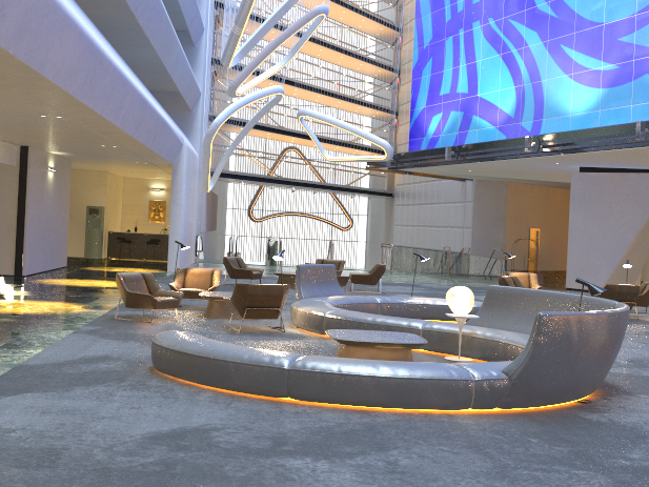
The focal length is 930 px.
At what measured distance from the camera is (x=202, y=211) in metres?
40.2

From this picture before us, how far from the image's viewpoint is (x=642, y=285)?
22859 mm

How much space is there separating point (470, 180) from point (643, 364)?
1254 inches

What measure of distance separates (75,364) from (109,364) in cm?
39

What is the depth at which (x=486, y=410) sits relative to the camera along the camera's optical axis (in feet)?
30.1

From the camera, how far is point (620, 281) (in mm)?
31398

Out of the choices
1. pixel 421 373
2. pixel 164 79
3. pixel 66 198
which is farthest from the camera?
pixel 164 79

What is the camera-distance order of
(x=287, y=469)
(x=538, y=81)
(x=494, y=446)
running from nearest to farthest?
(x=287, y=469) → (x=494, y=446) → (x=538, y=81)

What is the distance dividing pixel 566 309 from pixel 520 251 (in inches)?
1352

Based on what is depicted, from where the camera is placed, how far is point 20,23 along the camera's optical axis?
390 inches

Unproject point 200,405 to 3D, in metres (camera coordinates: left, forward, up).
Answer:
(1.14, 8.55, -1.49)

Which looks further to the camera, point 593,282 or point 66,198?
point 593,282

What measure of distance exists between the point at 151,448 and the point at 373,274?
1818 centimetres

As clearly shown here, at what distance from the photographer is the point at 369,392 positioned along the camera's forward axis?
8756mm

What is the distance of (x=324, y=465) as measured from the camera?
670cm

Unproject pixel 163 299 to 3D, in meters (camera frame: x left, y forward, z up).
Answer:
(2.63, 15.14, -0.91)

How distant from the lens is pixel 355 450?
7.20 m

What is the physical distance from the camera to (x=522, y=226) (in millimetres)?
46103

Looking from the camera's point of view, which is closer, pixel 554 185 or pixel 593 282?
pixel 593 282

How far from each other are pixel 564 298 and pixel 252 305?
4.73 meters

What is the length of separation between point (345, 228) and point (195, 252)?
23039 mm

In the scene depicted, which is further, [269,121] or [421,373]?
[269,121]

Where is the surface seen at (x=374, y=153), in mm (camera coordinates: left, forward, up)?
(-3019, 56407, 5455)
